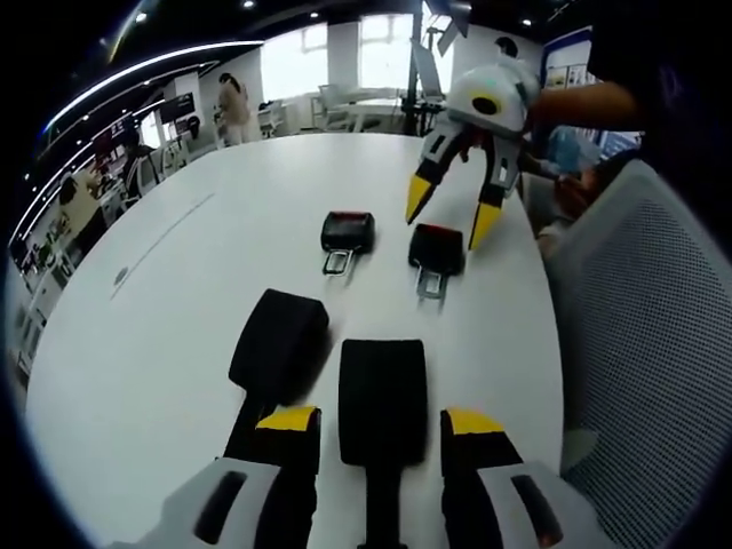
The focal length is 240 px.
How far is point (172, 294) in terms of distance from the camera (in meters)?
0.211

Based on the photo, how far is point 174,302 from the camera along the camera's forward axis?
20.3 centimetres

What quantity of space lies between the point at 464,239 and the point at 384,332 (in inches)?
5.83

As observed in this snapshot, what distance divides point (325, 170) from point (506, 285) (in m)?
0.358

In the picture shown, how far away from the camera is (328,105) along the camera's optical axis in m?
1.764

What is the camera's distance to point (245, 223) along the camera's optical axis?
0.291m

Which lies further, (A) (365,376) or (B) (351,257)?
(B) (351,257)

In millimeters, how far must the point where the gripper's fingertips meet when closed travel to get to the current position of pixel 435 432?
50

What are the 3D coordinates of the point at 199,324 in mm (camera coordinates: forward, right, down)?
(186, -169, 32)

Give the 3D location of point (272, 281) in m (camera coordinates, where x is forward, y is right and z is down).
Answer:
(0.218, -0.099, -0.009)

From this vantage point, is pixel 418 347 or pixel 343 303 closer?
pixel 418 347

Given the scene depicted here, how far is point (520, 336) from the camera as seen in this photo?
174 mm

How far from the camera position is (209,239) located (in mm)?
274

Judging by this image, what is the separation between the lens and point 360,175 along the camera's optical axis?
1.225 feet

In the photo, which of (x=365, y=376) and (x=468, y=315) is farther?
(x=468, y=315)

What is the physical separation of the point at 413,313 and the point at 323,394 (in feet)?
0.306

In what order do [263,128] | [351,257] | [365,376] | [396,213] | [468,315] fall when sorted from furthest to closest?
[263,128] → [396,213] → [351,257] → [468,315] → [365,376]

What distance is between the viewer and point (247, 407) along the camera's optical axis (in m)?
0.132

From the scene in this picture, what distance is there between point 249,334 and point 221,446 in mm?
89

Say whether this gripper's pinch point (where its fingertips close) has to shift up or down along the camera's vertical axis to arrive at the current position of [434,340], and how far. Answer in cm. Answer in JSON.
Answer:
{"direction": "up", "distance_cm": 2.2}

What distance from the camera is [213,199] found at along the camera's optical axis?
363 millimetres

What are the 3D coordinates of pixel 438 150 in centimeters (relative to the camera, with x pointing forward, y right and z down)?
(21.0, 6.3, -14.3)

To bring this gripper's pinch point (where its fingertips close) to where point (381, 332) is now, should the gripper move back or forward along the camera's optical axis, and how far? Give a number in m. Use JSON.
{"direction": "forward", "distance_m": 0.067}

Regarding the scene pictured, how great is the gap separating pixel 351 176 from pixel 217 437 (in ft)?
1.293

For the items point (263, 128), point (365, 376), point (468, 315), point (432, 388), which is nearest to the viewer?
point (365, 376)

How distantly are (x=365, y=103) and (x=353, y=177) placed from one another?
1.784m

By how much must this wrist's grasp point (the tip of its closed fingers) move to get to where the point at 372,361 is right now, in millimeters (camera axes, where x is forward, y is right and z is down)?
(20, -6, -18)
